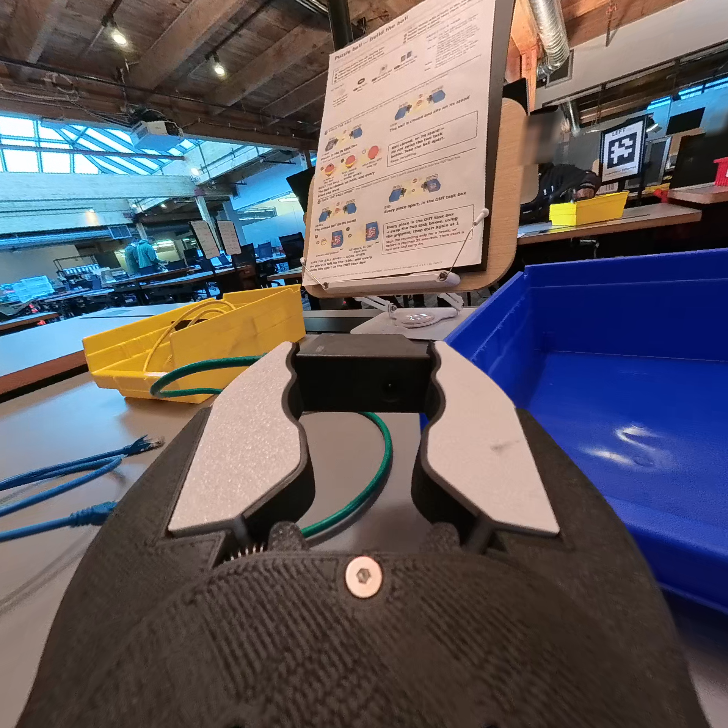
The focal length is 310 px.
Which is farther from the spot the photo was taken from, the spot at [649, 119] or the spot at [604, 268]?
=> The spot at [649, 119]
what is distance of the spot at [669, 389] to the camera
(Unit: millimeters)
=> Roughly 262 millimeters
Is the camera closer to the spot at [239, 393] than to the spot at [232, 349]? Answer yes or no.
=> Yes
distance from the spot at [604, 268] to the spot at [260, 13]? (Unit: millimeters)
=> Roughly 5507 millimeters
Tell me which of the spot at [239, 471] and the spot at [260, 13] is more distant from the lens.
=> The spot at [260, 13]
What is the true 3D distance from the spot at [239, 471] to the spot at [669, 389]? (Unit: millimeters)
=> Roughly 348 millimeters
